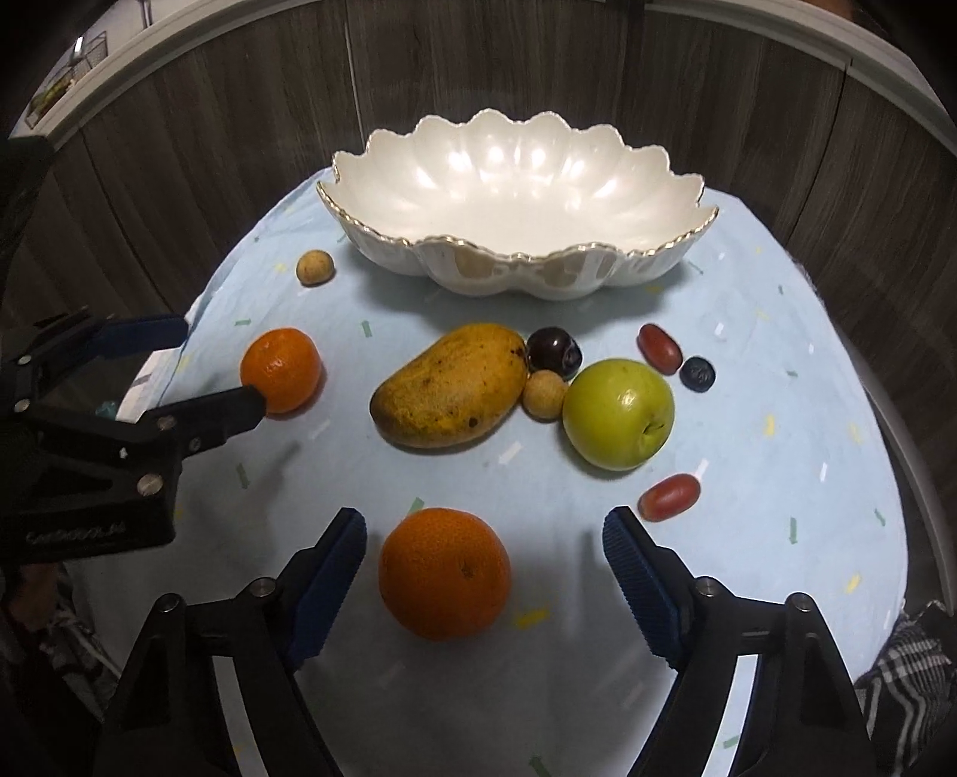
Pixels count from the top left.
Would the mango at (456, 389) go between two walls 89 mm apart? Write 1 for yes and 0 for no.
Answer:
1
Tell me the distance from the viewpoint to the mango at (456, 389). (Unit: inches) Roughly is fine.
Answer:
6 in.
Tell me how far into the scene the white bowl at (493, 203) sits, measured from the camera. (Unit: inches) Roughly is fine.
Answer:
11 in.
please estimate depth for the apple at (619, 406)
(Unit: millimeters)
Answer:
133 mm.
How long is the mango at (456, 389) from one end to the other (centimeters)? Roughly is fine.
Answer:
7 cm.
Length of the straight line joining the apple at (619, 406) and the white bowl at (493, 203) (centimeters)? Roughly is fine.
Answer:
24 cm.
